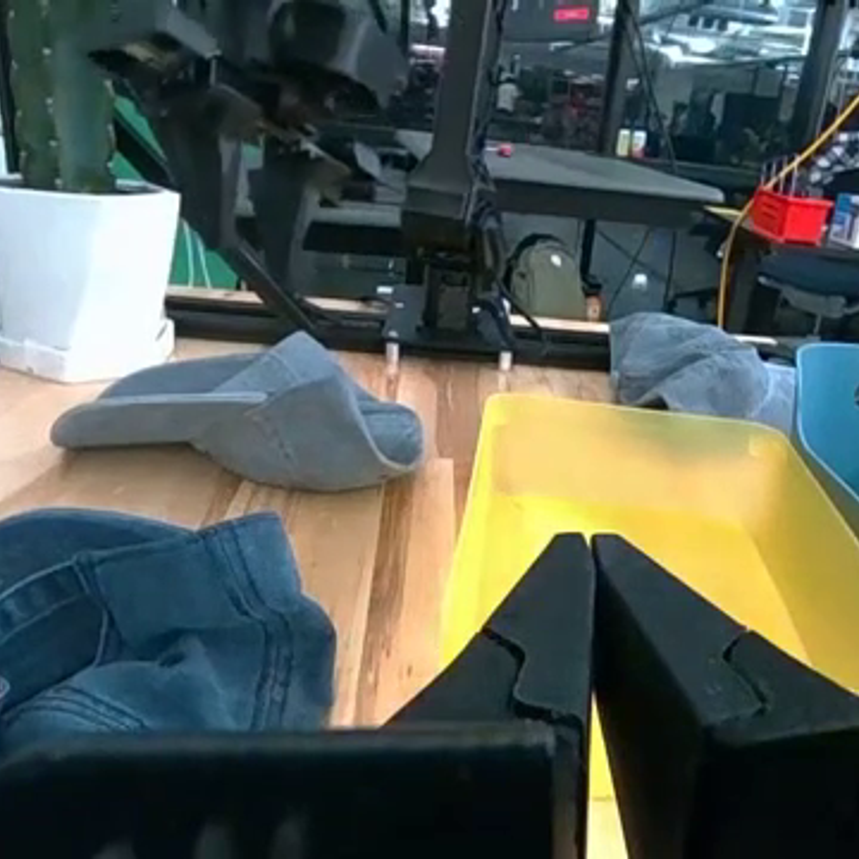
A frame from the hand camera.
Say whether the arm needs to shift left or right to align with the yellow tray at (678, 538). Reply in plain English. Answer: For alignment with the yellow tray at (678, 538), the direction of travel is right.
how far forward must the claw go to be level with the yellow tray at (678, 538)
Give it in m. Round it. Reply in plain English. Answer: Looking down the gripper's axis, the fingertips are behind the yellow tray at (678, 538) by 0.33 meters.
